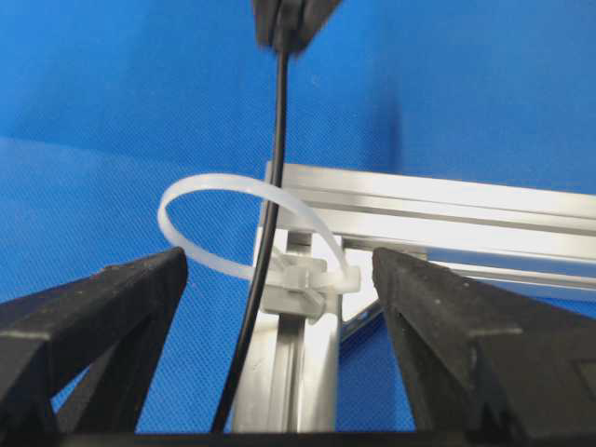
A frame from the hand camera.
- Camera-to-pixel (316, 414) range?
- Estimated at 17.2 centimeters.
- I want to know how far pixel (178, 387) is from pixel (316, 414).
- I get 5.2 centimeters.
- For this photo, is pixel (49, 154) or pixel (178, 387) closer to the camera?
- Pixel (178, 387) is in front.
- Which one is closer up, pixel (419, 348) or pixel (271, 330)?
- Going with pixel (419, 348).
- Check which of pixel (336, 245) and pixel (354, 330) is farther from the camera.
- Pixel (354, 330) is further away.
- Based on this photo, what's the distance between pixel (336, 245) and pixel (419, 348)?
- That's roughly 4.6 centimeters.
